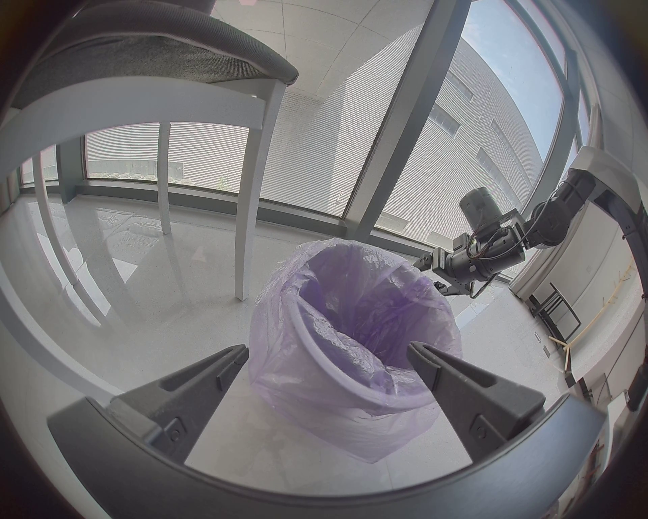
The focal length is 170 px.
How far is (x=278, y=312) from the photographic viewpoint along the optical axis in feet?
0.474

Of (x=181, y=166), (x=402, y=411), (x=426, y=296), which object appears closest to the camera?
(x=402, y=411)

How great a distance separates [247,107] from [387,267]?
11.35 inches

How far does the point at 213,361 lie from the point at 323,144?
2.338 ft

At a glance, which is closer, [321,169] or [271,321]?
[271,321]

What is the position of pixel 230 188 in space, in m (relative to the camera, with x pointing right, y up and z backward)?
(-0.380, 0.290, -0.628)

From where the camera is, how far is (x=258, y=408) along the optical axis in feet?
0.749

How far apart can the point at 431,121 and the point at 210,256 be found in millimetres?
974

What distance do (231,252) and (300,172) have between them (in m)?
0.406

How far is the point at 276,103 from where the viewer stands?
0.171 m

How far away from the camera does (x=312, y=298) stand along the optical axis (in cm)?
20.0

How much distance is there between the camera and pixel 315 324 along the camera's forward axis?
0.128 meters

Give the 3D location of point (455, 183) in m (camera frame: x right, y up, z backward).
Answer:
(0.695, 0.404, -0.745)

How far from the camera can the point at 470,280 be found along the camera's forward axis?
0.263 m

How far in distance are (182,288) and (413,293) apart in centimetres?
48.0

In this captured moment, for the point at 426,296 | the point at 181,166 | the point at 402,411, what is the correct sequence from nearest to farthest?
1. the point at 402,411
2. the point at 426,296
3. the point at 181,166

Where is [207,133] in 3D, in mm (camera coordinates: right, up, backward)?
(-427, 462, -480)

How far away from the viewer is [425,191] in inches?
29.92

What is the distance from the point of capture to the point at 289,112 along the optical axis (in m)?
0.496

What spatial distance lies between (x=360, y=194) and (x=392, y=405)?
2.214 ft

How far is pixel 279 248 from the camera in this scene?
58.5 cm

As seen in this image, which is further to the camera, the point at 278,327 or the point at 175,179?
the point at 175,179

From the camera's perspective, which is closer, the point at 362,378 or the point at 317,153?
the point at 362,378
